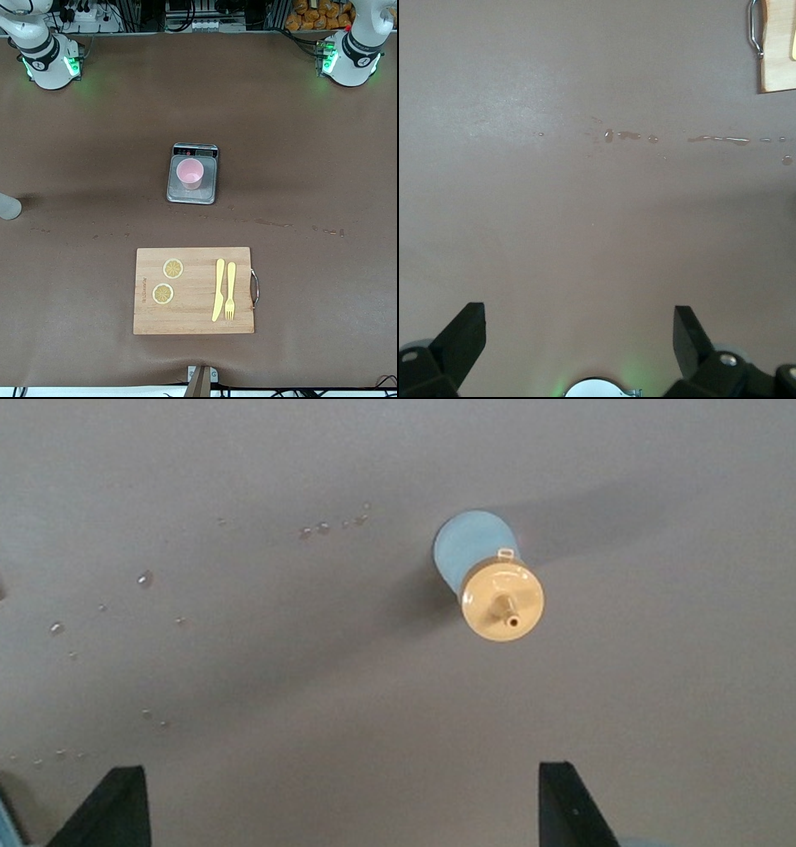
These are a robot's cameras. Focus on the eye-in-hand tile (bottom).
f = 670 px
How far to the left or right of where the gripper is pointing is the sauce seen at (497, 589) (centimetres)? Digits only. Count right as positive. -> +8.2
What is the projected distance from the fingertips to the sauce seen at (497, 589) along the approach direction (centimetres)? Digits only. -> 26.0
